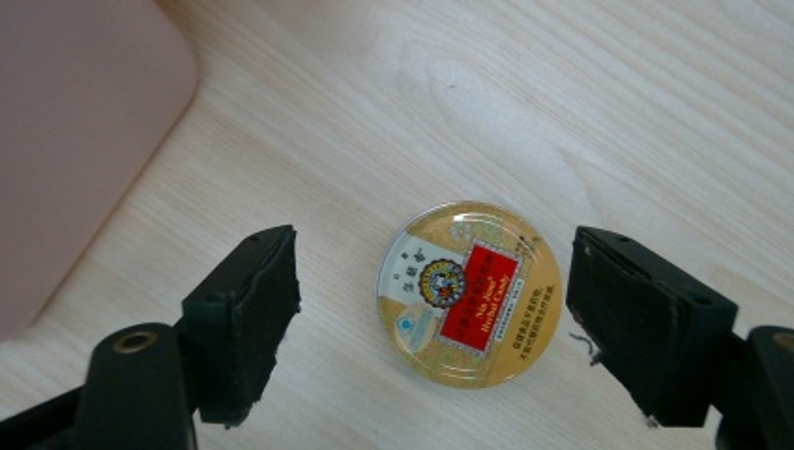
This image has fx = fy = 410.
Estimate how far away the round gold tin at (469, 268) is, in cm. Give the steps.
Real size ≈ 6.8 cm
Opposite edges: (469, 203), (469, 387)
Size in the image = 387 - 203 = 184 px
Distance = focal length * real size / size in the image = 410 * 6.8 / 184 = 15.2 cm
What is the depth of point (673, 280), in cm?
7.2
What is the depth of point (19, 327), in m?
0.154
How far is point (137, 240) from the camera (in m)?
0.170
